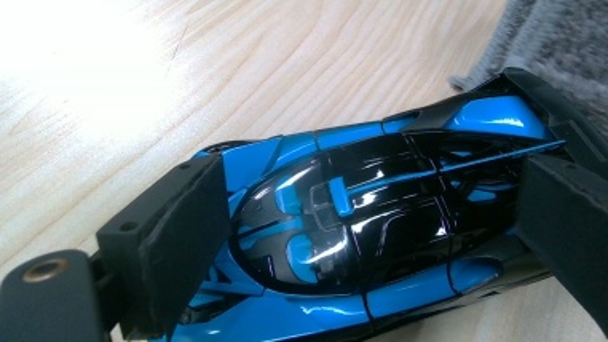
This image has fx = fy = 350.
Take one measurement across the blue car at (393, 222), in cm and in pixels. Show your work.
Physical size ≈ 6.3 cm
Opposite edges: (368, 123), (419, 318)
Apparent size = √((419 - 368)² + (318 - 123)²) = 202 px
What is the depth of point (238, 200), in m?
0.105
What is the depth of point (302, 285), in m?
0.091
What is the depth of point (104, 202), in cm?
12.7
